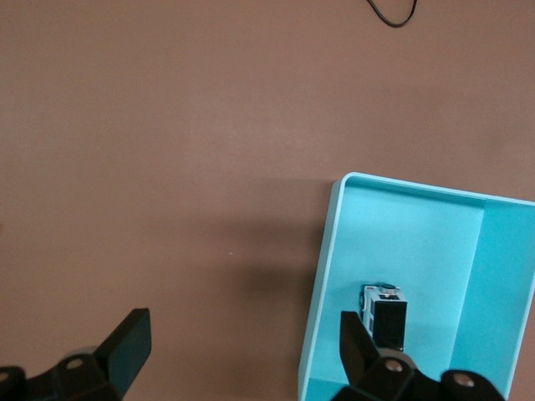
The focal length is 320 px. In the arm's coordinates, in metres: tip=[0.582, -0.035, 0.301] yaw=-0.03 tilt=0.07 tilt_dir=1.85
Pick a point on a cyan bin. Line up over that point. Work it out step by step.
Cyan bin: at (456, 248)
Spot straight below the gripper: (264, 232)
Gap right in the picture ≈ 0.278 m
Gap up in the picture ≈ -0.029 m
Picture right, in the arm's axes = (cos(yaw), sin(yaw)) = (cos(-0.03), sin(-0.03)) = (1.000, -0.030)
Picture up, in the arm's axes = (-sin(yaw), cos(yaw)) = (0.030, 1.000)
Move = gap right * picture right + gap up * picture up = 0.278 * (1.000, -0.030) + (-0.029) * (0.030, 1.000) = (0.277, -0.037) m
Target = tip + move = (0.582, -0.035) + (0.277, -0.037) = (0.859, -0.072) m
Distance to move = sqrt(0.277^2 + (-0.037)^2) = 0.279 m
Lined up before moving (within 0.02 m)? 0.279 >= 0.02, so no
